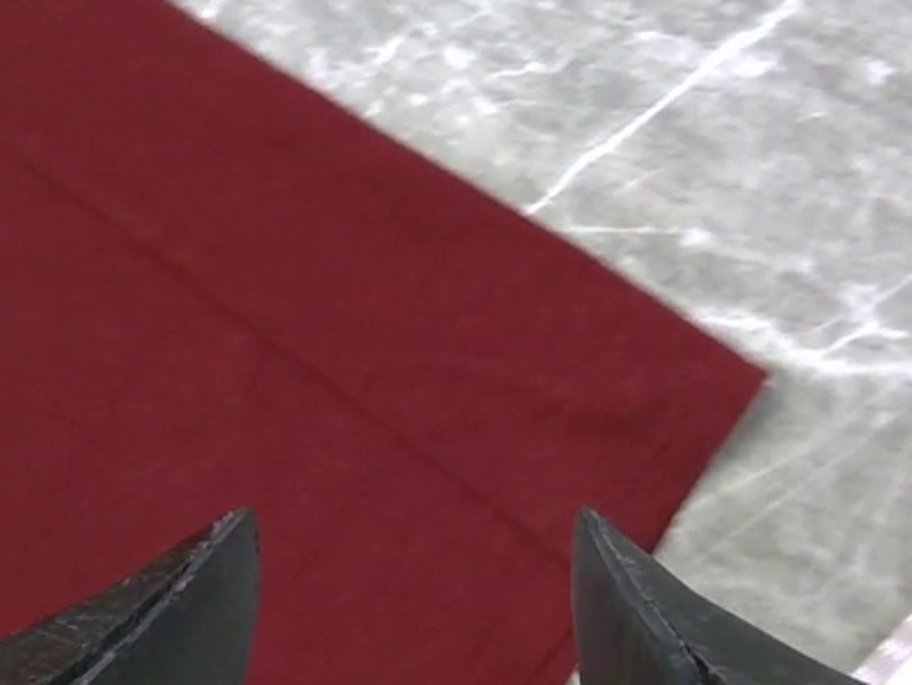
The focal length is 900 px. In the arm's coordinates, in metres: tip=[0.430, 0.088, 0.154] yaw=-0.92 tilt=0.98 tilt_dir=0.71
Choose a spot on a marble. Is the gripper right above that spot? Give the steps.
Marble: at (844, 113)
Spot straight below the gripper: (469, 526)
Error right in the image ≈ 0.121 m
Error up in the image ≈ 0.132 m
Image right, in the arm's axes = (cos(yaw), sin(yaw)) = (cos(-0.92), sin(-0.92)) = (0.606, -0.796)
Image up, in the arm's axes = (-sin(yaw), cos(yaw)) = (0.796, 0.606)
Move = error right × image right + error up × image up = 0.121 × (0.606, -0.796) + 0.132 × (0.796, 0.606) = (0.178, -0.016) m
Goal = tip + move = (0.430, 0.088) + (0.178, -0.016) = (0.608, 0.072) m
Length of the move = √(0.178² + (-0.016)²) = 0.179 m
Lined up (within 0.02 m)? 0.179 ≥ 0.02, so no
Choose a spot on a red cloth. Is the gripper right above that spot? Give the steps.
Red cloth: at (60, 285)
Spot straight below the gripper: (469, 526)
Error right in the image ≈ -0.139 m
Error up in the image ≈ 0.080 m
Image right, in the arm's axes = (cos(yaw), sin(yaw)) = (cos(-0.92), sin(-0.92)) = (0.606, -0.796)
Image up, in the arm's axes = (-sin(yaw), cos(yaw)) = (0.796, 0.606)
Move = error right × image right + error up × image up = -0.139 × (0.606, -0.796) + 0.080 × (0.796, 0.606) = (-0.021, 0.159) m
Goal = tip + move = (0.430, 0.088) + (-0.021, 0.159) = (0.409, 0.247) m
Length of the move = √((-0.021)² + 0.159²) = 0.160 m
Lined up (within 0.02 m)? 0.160 ≥ 0.02, so no
